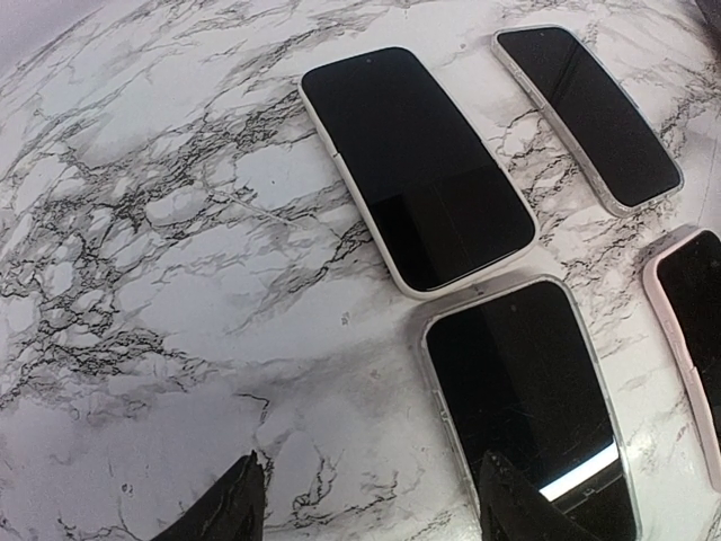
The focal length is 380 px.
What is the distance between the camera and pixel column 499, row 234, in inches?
6.6 inches from the camera.
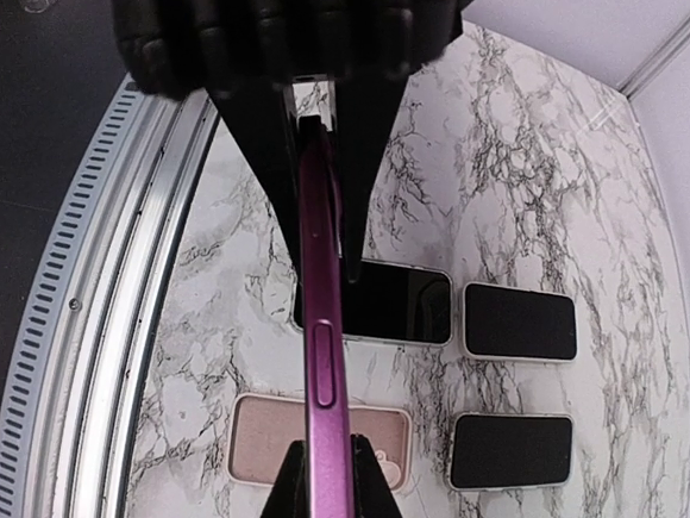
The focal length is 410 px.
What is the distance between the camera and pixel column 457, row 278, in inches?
15.9 inches from the camera.
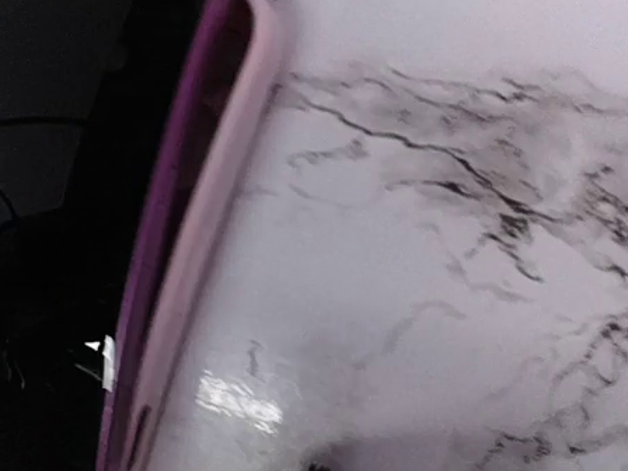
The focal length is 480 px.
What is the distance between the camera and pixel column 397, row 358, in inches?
3.6 inches from the camera.
